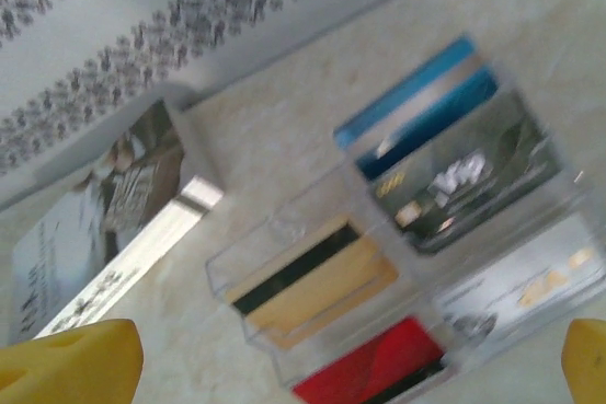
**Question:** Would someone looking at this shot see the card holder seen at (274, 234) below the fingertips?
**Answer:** no

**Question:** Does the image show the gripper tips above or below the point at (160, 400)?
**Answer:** above

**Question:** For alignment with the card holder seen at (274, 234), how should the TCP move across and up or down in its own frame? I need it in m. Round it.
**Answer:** 0.07 left; 0.13 down

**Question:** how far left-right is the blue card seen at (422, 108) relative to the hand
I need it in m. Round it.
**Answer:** 0.04 right

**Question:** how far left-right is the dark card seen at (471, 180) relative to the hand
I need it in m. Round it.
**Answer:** 0.06 right

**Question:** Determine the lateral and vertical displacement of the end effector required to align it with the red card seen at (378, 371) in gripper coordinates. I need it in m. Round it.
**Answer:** 0.02 right; 0.13 down

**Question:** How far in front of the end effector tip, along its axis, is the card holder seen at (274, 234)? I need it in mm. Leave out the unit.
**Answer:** 248

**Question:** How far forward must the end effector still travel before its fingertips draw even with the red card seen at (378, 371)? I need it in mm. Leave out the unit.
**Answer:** 104

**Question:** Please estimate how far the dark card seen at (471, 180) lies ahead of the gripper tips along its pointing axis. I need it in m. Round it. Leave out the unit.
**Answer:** 0.13

